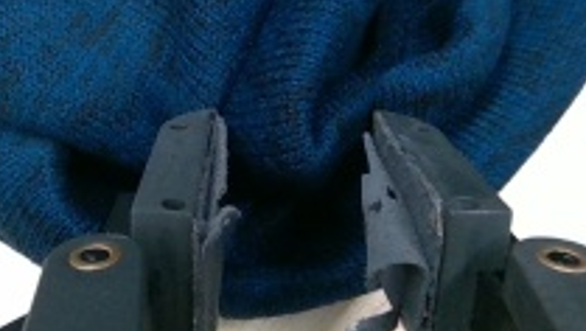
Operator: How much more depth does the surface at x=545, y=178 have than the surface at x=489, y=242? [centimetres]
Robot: 5.9
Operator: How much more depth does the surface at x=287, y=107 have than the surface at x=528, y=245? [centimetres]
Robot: 2.4
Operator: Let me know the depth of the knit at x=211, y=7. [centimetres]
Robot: 11.9
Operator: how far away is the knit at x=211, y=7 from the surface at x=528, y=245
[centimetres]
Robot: 7.5
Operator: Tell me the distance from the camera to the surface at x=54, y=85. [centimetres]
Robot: 11.5
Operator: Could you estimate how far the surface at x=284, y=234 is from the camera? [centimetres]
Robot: 10.1
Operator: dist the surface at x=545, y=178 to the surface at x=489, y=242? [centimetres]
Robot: 6.7
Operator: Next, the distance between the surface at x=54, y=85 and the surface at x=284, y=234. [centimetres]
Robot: 5.4
